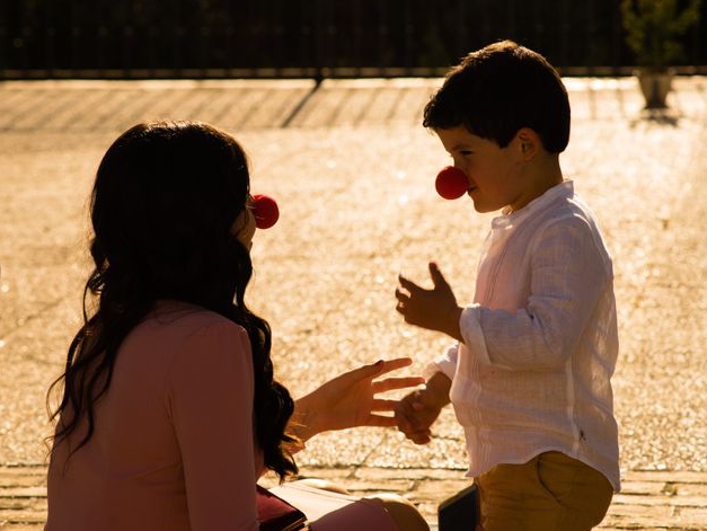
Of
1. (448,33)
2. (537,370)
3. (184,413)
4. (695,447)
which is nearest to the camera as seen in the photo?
(184,413)

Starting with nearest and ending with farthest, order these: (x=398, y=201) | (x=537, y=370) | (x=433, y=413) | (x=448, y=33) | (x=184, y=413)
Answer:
(x=184, y=413) → (x=537, y=370) → (x=433, y=413) → (x=398, y=201) → (x=448, y=33)

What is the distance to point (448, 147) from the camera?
5863 mm

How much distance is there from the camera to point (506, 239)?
19.4ft

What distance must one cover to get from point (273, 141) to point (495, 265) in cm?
1908

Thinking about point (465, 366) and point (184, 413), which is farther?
point (465, 366)

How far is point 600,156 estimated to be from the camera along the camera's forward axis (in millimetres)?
22233

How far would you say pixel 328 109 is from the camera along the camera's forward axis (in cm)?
2903

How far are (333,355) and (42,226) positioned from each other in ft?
21.4

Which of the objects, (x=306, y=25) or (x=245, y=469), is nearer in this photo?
(x=245, y=469)

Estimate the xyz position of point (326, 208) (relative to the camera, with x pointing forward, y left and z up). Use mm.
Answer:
(18703, 185, 393)

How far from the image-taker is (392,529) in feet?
18.3

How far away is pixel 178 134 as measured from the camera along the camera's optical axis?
487 centimetres

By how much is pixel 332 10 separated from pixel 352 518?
31.8 meters

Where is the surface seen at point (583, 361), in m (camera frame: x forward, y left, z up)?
(5.78, -0.49, -0.20)

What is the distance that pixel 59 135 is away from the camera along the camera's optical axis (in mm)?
26640

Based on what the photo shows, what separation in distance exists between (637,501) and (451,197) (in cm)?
285

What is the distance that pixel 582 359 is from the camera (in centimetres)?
577

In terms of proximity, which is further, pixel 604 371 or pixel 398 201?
pixel 398 201

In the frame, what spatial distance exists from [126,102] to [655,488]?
76.1 feet

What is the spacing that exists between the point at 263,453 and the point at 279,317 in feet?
26.1

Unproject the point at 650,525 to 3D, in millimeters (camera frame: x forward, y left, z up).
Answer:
(7864, -853, -749)

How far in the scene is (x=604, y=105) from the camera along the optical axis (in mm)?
28467
